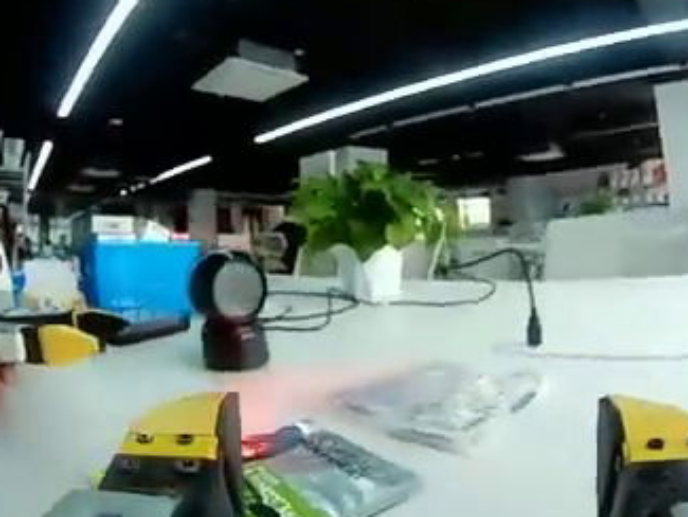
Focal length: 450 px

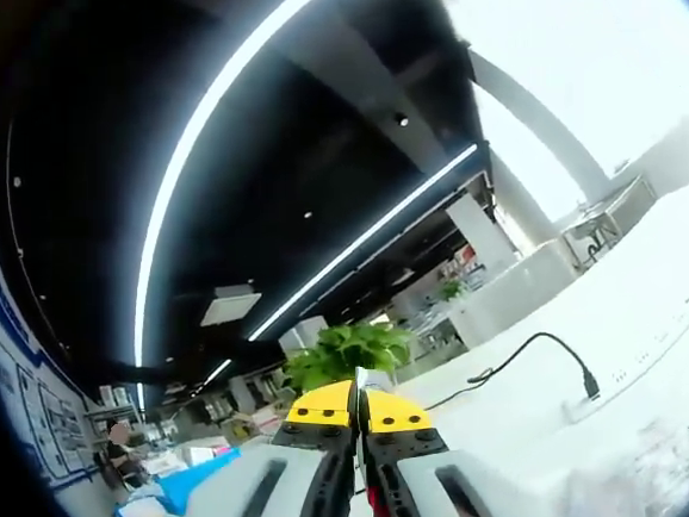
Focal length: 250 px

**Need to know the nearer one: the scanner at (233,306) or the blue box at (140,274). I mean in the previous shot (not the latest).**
the scanner

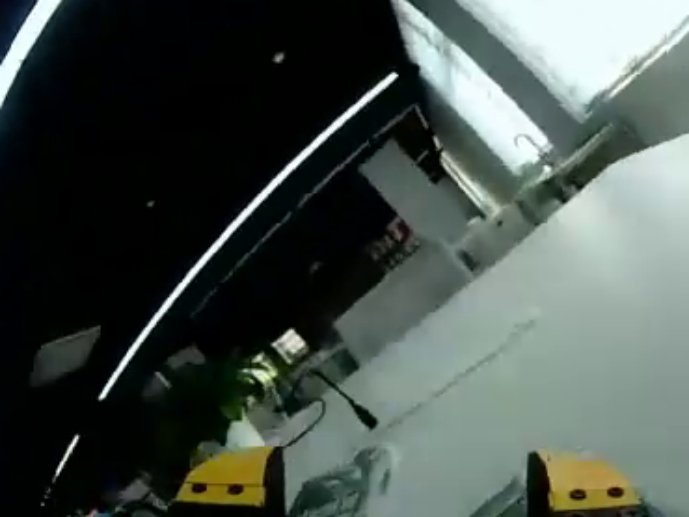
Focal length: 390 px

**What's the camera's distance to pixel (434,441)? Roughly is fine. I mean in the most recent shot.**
13 inches

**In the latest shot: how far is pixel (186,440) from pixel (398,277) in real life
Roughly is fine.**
29 inches

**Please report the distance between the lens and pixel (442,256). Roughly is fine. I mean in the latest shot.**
43 inches

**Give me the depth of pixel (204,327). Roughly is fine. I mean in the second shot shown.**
159 inches

